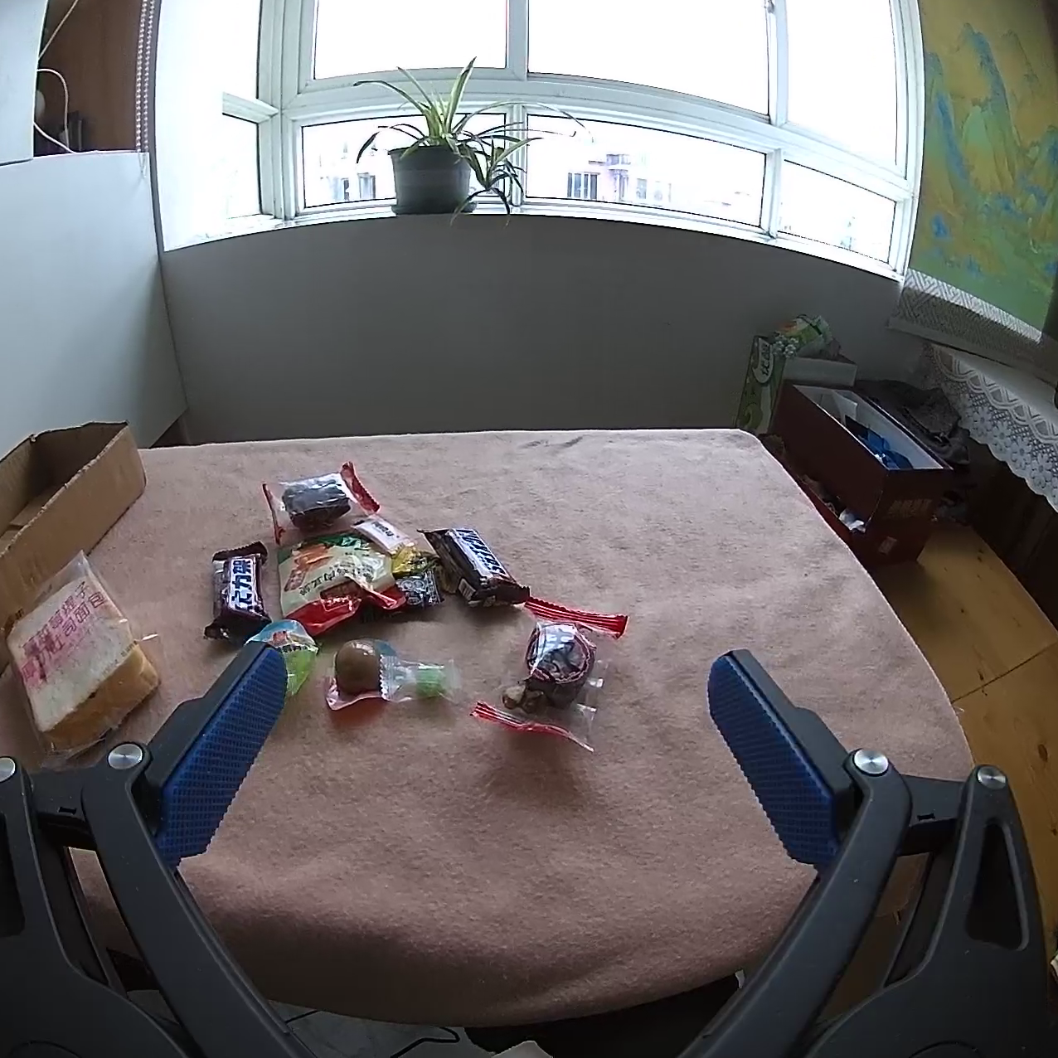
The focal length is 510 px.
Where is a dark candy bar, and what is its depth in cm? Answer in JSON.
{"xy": [479, 567], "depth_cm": 28.9}
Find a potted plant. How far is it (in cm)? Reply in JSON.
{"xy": [434, 172], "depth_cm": 69.5}
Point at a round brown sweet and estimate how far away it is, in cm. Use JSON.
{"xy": [363, 669], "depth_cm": 23.6}
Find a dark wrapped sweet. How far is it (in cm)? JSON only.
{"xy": [558, 669], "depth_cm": 22.1}
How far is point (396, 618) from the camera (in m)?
0.284
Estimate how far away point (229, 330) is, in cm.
80.3
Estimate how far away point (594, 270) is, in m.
0.797
